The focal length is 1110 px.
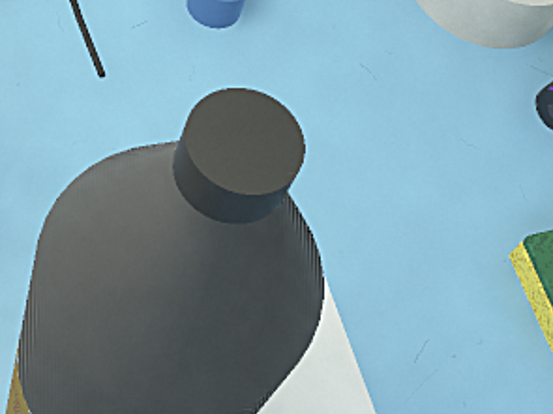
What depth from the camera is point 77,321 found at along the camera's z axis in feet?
1.013

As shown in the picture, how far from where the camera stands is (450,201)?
65.8cm

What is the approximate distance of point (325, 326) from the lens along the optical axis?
597mm

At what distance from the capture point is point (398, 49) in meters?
0.701

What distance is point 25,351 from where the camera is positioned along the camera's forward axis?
362 mm

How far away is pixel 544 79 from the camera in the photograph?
2.369 ft

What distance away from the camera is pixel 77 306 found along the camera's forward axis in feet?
1.010
